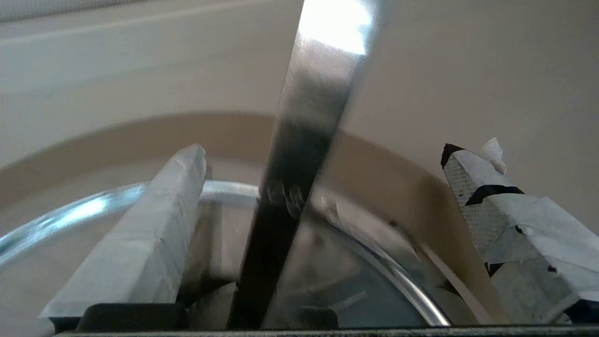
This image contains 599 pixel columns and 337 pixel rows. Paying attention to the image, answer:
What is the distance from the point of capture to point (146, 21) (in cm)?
15.3

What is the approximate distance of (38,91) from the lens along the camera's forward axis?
0.159 m

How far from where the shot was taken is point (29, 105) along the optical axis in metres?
0.155

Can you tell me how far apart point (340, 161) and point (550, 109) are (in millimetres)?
109

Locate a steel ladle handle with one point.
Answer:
[299, 154]

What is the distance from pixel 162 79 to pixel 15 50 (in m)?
0.069

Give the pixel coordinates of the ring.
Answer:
(405, 284)

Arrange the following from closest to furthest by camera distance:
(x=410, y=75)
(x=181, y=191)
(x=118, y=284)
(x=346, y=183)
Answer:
(x=118, y=284) < (x=181, y=191) < (x=346, y=183) < (x=410, y=75)

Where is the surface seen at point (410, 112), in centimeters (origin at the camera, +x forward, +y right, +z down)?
(14.8, 5.4, -2.8)

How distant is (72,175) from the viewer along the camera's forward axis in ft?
0.415

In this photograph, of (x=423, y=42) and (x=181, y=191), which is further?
(x=423, y=42)

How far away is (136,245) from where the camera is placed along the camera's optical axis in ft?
0.241

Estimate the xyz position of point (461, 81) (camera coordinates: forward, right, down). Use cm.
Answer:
(15.7, 8.4, -4.6)

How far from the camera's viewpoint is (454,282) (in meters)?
0.109

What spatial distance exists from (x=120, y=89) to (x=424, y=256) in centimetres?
16.5

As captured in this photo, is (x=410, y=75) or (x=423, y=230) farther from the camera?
(x=410, y=75)

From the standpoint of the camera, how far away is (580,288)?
2.39 inches

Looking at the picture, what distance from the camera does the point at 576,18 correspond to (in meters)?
0.175

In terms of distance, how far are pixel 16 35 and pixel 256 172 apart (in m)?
0.137
